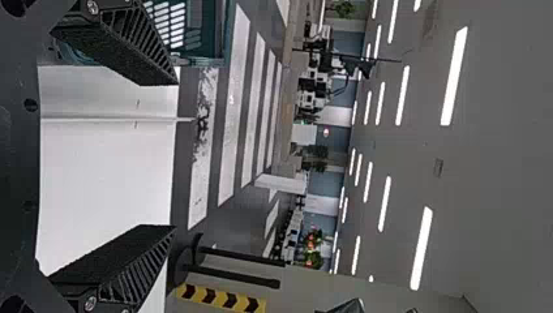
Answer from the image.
Q1. Which is farther away in this picture, point (440, 245) or point (63, 258)?
A1. Point (440, 245)

Q2. How far are point (521, 187) and point (407, 90) from each other, in m?
A2. Approximately 3.95 m

Q3. 3.1 m: is point (521, 187) farther than that from the camera?
A3. No

